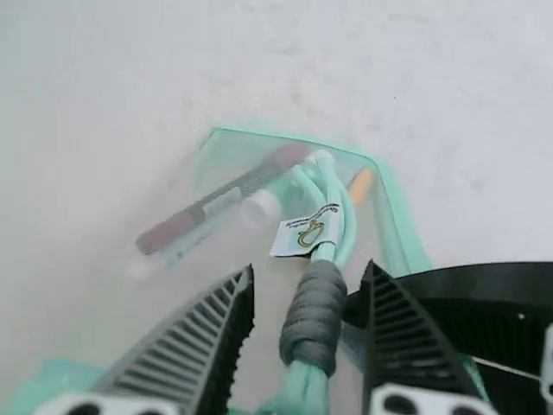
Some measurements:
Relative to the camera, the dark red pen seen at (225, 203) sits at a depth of 29.8 centimetres.
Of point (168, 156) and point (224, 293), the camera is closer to point (224, 293).
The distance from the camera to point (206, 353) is 9.3 centimetres.
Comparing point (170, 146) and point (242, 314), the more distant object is point (170, 146).
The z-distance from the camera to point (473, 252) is 28.4 centimetres.
